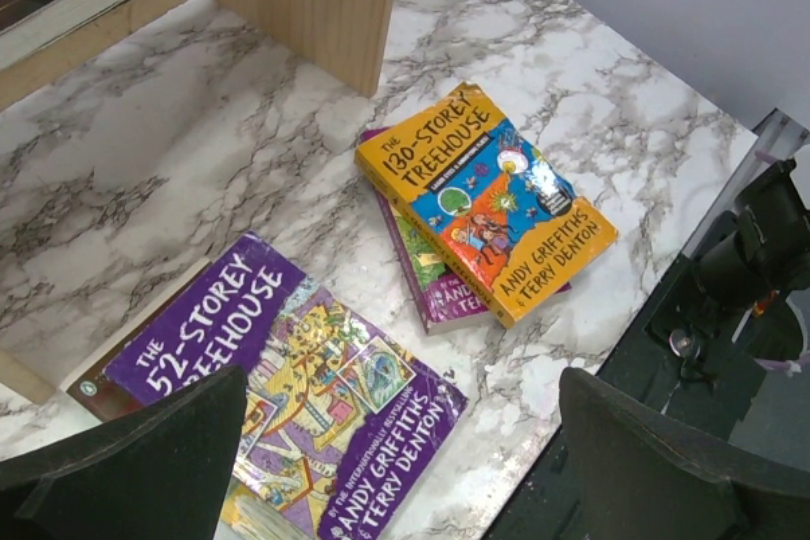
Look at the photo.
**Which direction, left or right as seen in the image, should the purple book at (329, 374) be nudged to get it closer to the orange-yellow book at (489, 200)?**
Right

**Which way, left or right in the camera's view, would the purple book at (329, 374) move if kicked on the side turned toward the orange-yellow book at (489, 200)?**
Left

